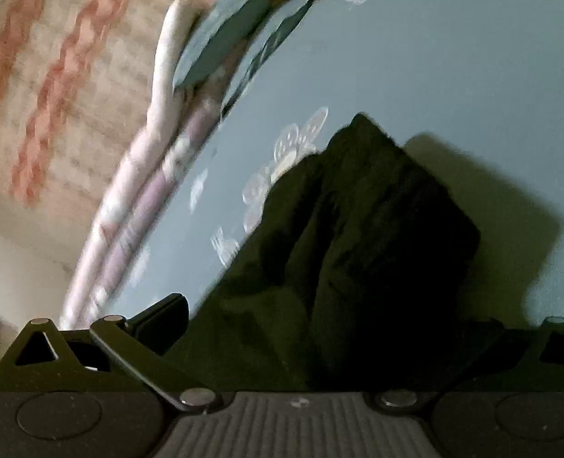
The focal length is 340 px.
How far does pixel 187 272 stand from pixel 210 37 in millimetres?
677

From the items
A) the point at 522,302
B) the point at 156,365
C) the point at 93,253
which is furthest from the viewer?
the point at 93,253

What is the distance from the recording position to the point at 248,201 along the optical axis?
1.358ft

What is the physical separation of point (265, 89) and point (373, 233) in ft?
2.00

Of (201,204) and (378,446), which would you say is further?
(201,204)

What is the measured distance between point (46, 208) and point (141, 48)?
165.0 cm

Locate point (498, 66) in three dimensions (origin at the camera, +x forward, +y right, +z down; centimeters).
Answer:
(15.4, 12.6, -9.6)

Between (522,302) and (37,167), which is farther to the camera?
(37,167)

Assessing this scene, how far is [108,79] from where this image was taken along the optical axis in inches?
82.17

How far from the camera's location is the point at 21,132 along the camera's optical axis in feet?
6.95

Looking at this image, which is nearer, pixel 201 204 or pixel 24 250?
pixel 201 204

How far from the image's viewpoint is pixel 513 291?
0.346ft

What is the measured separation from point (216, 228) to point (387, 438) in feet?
1.42

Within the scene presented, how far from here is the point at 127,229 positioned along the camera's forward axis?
1160 mm

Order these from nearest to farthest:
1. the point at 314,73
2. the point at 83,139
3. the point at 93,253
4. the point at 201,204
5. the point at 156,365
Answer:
the point at 156,365, the point at 314,73, the point at 201,204, the point at 93,253, the point at 83,139

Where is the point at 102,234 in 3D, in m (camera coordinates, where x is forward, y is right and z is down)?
(1.186, -0.693, 0.024)

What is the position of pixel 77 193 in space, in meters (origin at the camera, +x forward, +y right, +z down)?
(2.531, -1.756, -0.286)

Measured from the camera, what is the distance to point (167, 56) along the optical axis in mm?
854

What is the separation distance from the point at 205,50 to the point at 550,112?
0.92 metres

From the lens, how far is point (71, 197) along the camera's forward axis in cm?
254.0

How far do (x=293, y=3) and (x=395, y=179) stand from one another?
2.984ft

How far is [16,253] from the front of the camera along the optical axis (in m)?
2.27

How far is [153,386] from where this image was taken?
63mm
